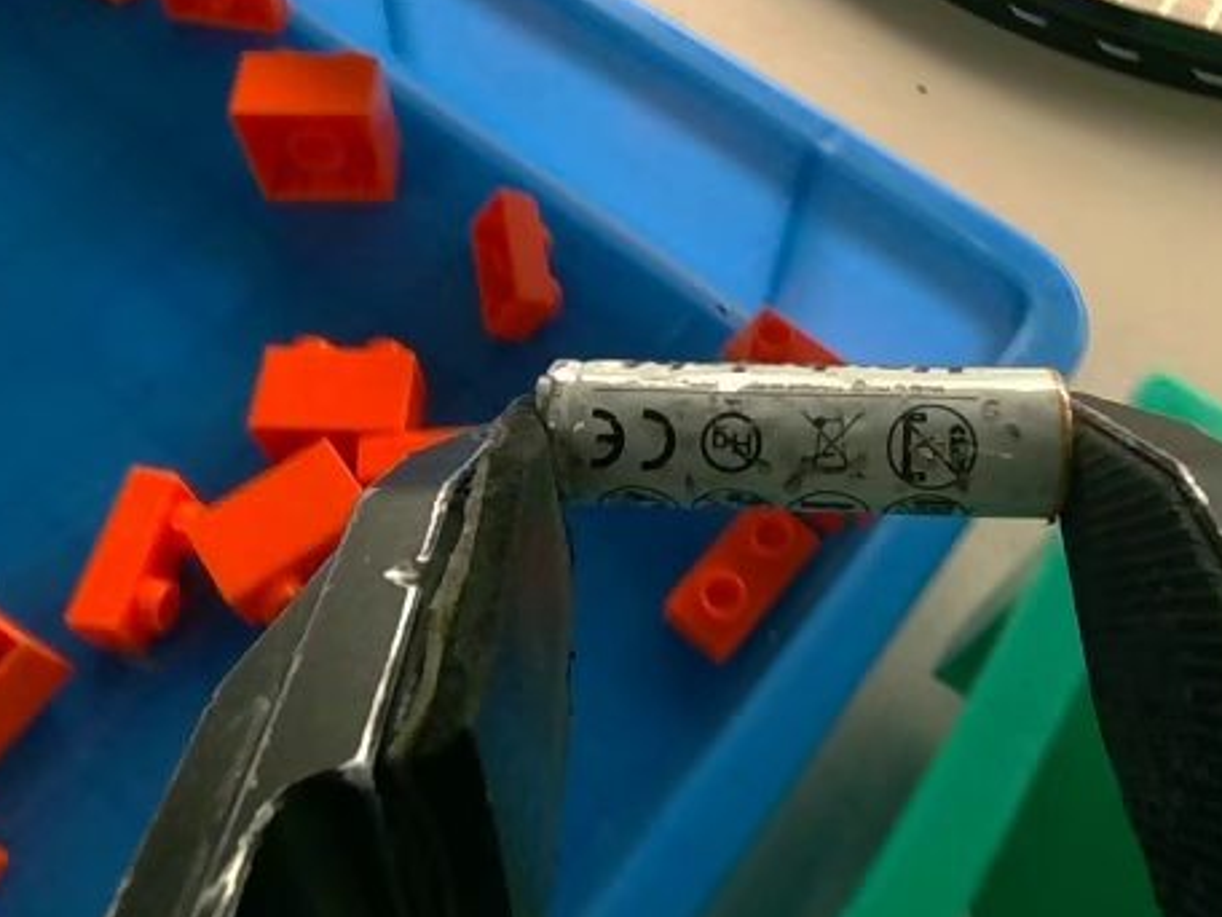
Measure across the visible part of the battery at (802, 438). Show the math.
Physical size ≈ 1.3 cm
Endpoints: (801, 509), (805, 367)
Size in pixels = √((805 − 801)² + (509 − 367)²) = 142 px
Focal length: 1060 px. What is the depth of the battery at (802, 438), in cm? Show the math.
Distance = focal length × physical size ÷ size in pixels = 1060 × 1.3 ÷ 142 = 9.7 cm
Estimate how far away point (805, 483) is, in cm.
9.6
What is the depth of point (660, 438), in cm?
9.8
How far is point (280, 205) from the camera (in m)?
0.240
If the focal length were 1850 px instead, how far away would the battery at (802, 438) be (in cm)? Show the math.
Distance = focal length × physical size ÷ size in pixels = 1850 × 1.3 ÷ 142 = 16.9 cm
